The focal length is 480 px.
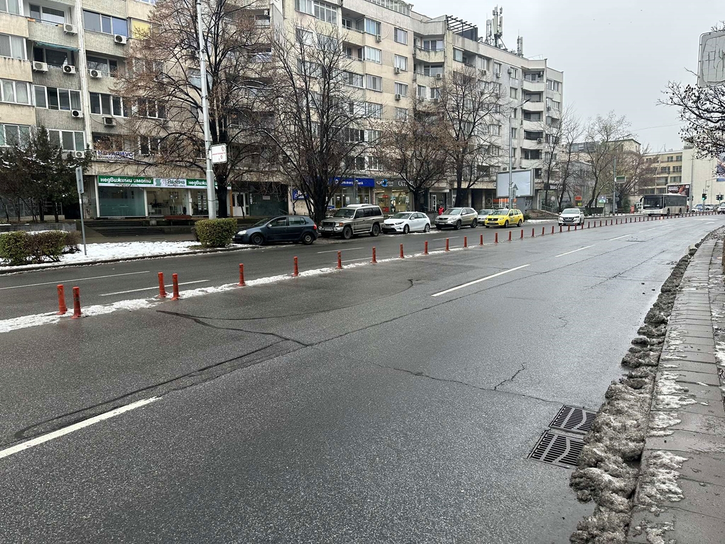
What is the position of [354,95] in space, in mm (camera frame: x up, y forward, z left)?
(16328, 43938, 698)

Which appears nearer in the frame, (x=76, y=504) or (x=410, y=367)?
(x=76, y=504)

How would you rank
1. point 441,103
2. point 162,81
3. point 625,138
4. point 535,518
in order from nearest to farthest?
point 535,518, point 162,81, point 441,103, point 625,138

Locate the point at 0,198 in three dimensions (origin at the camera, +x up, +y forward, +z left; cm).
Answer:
(457, 2962, 2256)

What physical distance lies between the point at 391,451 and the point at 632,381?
279cm

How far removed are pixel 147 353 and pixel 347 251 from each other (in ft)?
49.1

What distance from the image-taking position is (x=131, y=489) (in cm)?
312

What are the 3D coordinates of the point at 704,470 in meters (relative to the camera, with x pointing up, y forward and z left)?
(-1.28, 3.08, -2.22)

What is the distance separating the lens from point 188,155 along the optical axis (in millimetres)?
25156

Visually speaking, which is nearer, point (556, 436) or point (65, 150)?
point (556, 436)

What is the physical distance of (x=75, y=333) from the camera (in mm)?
7098

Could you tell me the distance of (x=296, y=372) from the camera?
534 cm

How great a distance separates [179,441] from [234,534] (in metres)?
1.32

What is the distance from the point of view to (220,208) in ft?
88.1

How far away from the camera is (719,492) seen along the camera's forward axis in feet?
9.32

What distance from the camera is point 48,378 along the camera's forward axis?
17.1ft

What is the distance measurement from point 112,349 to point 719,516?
6421 millimetres

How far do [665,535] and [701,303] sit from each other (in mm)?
6842

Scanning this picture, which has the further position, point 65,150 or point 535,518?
point 65,150

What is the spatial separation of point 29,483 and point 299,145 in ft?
85.8

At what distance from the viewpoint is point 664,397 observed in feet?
13.9

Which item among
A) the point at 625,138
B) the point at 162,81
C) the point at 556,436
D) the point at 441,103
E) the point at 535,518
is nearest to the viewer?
the point at 535,518

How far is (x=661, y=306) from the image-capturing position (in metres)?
8.38
